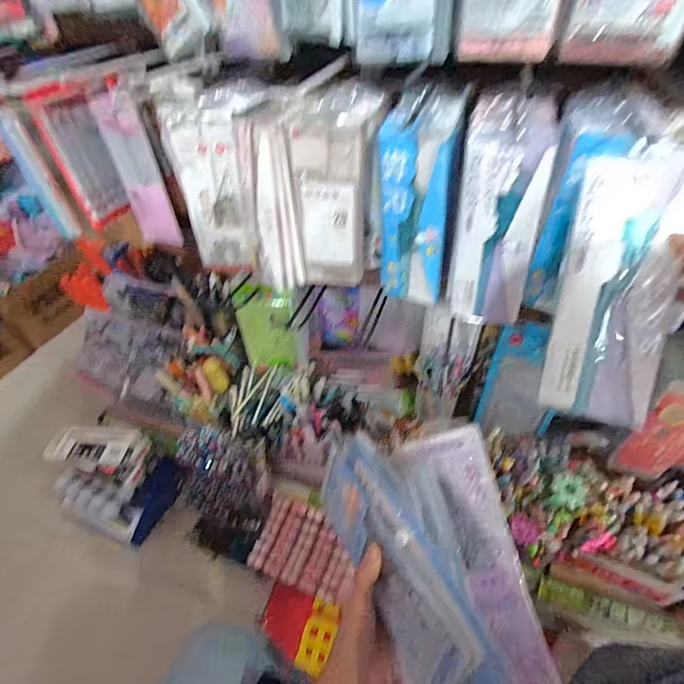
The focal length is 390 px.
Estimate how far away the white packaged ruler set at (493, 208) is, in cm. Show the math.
Edges: (519, 88), (474, 319)
Real span ≈ 25.4 cm
Apparent span = √((519 − 474)² + (319 − 88)²) = 235 px
Distance = focal length × real span ÷ apparent span = 390 × 25.4 ÷ 235 = 42.2 cm
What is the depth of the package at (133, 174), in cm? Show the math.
Edges: (107, 91), (171, 247)
Real span ≈ 27.7 cm
Apparent span = √((171 − 107)² + (247 − 91)²) = 169 px
Distance = focal length × real span ÷ apparent span = 390 × 27.7 ÷ 169 = 63.9 cm
